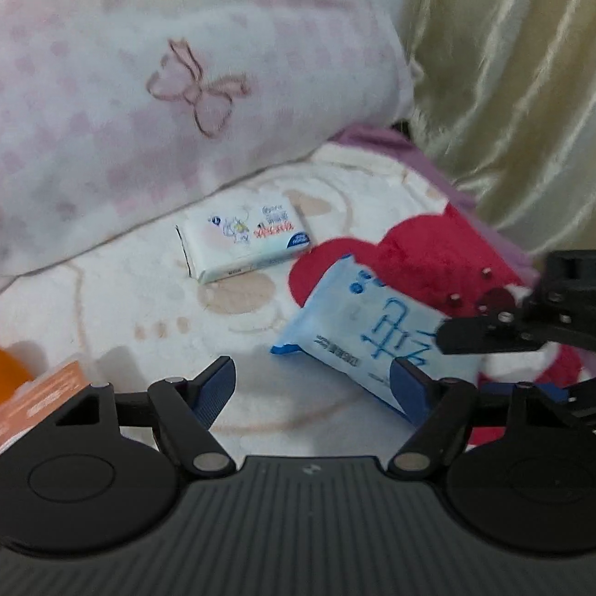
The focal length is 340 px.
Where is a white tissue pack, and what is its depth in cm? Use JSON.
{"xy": [240, 230], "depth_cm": 22.0}
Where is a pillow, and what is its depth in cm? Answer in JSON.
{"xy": [87, 123], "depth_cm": 16.7}
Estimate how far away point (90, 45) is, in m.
0.147
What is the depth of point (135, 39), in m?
0.162
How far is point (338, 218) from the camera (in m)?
0.265
